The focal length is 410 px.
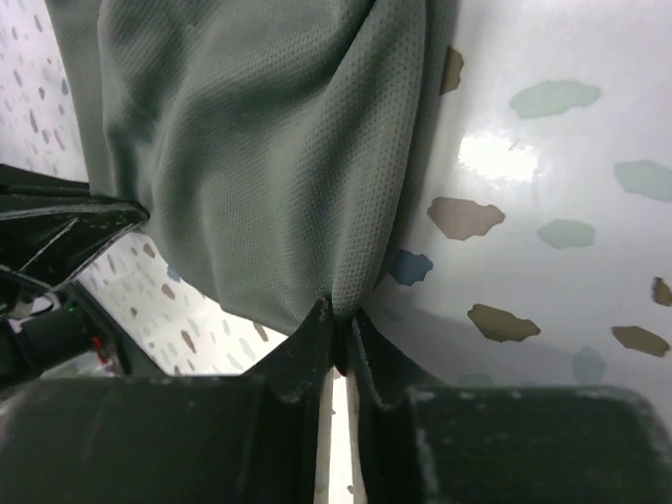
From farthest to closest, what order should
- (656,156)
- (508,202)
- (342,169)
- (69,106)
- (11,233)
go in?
(69,106)
(11,233)
(342,169)
(508,202)
(656,156)

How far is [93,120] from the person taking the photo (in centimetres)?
21.9

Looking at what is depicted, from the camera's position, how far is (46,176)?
0.750 feet

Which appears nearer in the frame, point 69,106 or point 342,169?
point 342,169

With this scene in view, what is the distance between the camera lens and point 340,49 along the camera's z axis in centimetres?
10.5

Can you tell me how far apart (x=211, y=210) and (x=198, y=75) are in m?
0.054

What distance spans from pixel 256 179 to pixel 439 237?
73 mm

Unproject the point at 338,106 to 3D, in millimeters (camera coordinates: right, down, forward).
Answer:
(-2, -39, 107)

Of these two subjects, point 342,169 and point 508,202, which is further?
point 342,169

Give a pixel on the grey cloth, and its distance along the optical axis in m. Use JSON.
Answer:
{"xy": [263, 168], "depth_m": 0.147}

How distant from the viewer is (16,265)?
0.231m

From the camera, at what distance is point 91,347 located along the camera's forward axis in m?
0.482

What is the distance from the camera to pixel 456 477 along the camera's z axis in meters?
0.029

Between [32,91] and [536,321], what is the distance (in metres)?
0.416

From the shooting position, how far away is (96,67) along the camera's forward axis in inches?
8.08

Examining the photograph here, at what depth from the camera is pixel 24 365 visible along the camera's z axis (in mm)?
424

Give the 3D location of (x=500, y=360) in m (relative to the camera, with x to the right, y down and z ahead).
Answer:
(0.044, 0.029, 0.116)
